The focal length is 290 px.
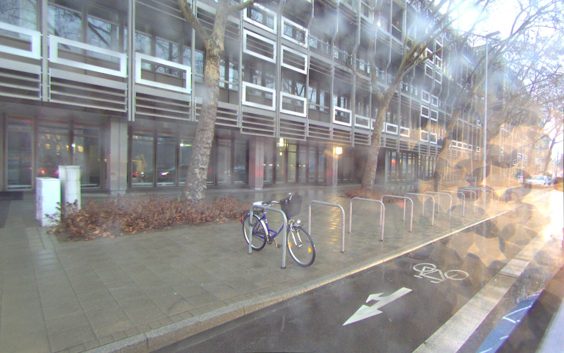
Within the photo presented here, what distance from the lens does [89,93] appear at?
428 inches

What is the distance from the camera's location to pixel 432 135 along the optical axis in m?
34.7

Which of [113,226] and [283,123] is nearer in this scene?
[113,226]

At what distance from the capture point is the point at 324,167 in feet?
90.8

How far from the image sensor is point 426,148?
30.7 meters

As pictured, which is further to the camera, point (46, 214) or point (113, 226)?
point (46, 214)

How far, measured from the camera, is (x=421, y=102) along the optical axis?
29548 mm

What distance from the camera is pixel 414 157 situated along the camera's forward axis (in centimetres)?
3138

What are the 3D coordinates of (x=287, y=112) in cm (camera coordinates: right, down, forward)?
(53, -331, 1653)

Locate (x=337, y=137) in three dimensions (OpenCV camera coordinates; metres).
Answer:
(4.19, -2.40, 20.51)

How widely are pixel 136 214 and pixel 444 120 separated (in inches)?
1549

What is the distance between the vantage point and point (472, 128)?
4582cm

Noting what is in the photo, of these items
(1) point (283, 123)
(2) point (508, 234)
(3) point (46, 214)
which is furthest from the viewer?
(1) point (283, 123)

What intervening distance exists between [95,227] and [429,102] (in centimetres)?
3247

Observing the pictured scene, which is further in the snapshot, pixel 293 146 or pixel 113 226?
pixel 293 146

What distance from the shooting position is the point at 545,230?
7.98m

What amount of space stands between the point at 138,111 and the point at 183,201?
5.49 m

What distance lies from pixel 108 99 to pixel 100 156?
465 cm

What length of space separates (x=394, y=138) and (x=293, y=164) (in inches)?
395

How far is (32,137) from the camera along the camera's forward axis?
12.2 m

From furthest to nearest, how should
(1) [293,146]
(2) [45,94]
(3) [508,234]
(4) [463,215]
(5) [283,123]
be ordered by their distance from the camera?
(1) [293,146] → (5) [283,123] → (4) [463,215] → (2) [45,94] → (3) [508,234]

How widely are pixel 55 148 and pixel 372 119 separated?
2007 cm

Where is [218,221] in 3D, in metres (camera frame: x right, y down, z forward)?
(-1.57, 1.20, 7.63)
